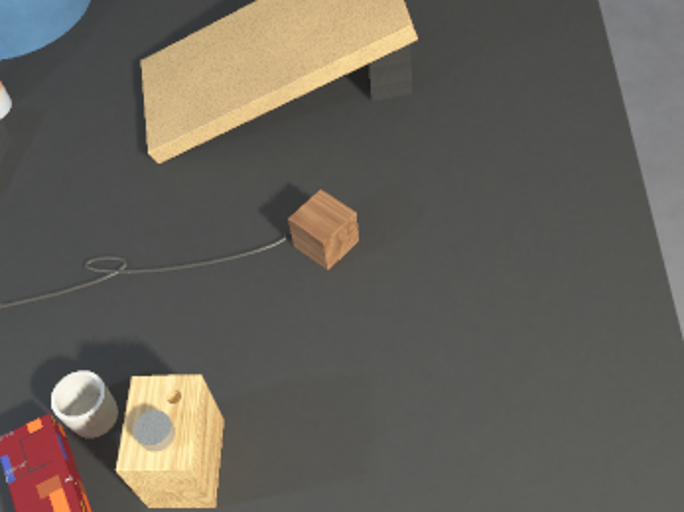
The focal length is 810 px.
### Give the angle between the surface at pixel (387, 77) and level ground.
about 90 degrees

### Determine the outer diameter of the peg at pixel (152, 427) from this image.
about 2.3 cm

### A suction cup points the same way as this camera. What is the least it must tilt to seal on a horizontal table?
about 35 degrees

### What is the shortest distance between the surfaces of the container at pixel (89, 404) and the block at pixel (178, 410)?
about 3.2 cm

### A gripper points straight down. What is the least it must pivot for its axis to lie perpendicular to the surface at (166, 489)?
about 90 degrees

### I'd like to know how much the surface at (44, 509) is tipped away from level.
about 0 degrees

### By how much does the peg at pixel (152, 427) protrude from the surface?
about 1.1 cm

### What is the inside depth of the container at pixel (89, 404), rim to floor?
about 2.8 cm

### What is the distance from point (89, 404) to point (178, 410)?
about 11.6 cm

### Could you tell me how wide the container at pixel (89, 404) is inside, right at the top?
about 3.2 cm

